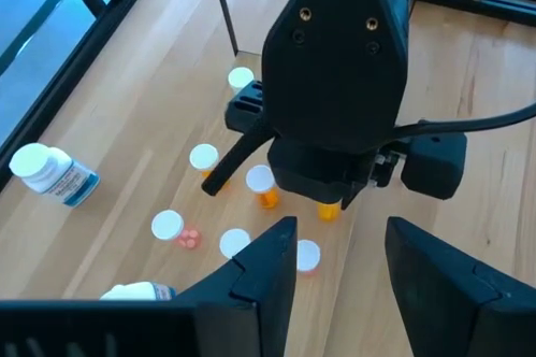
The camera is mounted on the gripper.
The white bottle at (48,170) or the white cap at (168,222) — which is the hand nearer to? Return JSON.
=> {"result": "white cap"}
